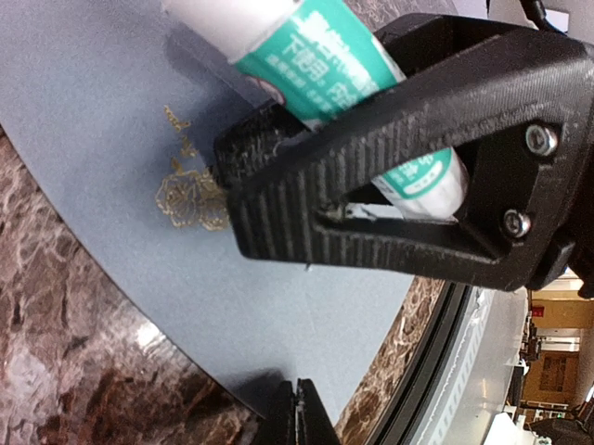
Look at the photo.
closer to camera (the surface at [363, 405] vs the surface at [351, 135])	the surface at [351, 135]
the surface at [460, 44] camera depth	7.4 centimetres
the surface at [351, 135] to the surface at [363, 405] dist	12.7 centimetres
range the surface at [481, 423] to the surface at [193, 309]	43.5 centimetres
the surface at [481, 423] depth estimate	30.9 centimetres
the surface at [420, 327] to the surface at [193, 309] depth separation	9.2 centimetres
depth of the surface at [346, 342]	11.8 centimetres
